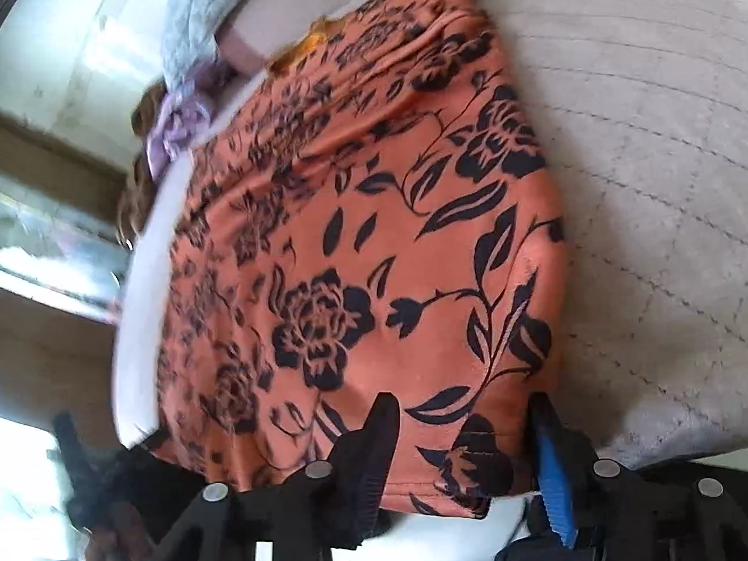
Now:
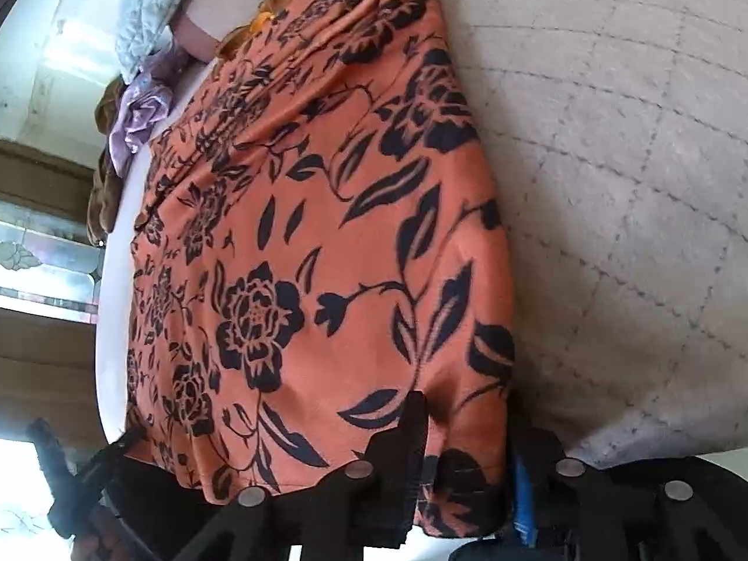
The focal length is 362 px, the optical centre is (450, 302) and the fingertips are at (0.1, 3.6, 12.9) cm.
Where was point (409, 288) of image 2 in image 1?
[486, 295]
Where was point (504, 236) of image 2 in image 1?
[572, 253]
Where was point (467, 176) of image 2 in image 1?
[538, 199]
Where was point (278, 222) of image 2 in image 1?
[347, 232]
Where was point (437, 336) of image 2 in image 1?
[509, 337]
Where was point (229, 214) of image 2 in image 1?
[289, 222]
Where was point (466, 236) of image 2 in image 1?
[538, 251]
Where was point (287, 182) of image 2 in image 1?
[356, 195]
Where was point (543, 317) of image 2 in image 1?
[606, 324]
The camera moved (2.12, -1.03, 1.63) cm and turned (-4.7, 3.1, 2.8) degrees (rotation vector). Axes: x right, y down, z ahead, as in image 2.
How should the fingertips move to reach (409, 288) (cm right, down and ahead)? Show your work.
Same point in image 1: (486, 295)
Lens distortion: small
Corrected for the turn = (486, 295) rotated by (4.7, -3.1, -2.8) degrees = (465, 264)
Disparity in x = 465 - 409 = 56 px
Pixels from centre = 465 - 450 = 15 px
Depth = (focal length * move right - pixels from centre * move ahead) / disparity = (362 * 2.12 - 15 * 1.63) / 56 = (767.44 - 24.45) / 56 = 742.99 / 56 = 13.3 cm
Right of the camera = (x - centre x) * depth / focal length = (409 - 450) * 13.3 / 362 = -1.5 cm
Down from the camera = (y - centre y) * depth / focal length = (288 - 302) * 13.3 / 362 = -0.5 cm
From the fingertips = (right, down, depth) - fingertips = (-1.5, -0.5, 13.3) - (0.1, 3.6, 12.9) = (-1.6, -4.1, 0.4) cm
Between the fingers? no
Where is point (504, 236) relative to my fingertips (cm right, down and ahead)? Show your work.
Same point in image 1: (572, 253)
Lens distortion: too large to triangulate
Estimated depth ~ 11.6 cm
Right of the camera = (x - centre x) * depth / focal length = (504 - 450) * 11.6 / 362 = 1.7 cm
Down from the camera = (y - centre y) * depth / focal length = (236 - 302) * 11.6 / 362 = -2.1 cm
From the fingertips = (right, down, depth) - fingertips = (1.7, -2.1, 11.6) - (0.1, 3.6, 12.9) = (1.6, -5.7, -1.3) cm
Between the fingers? no
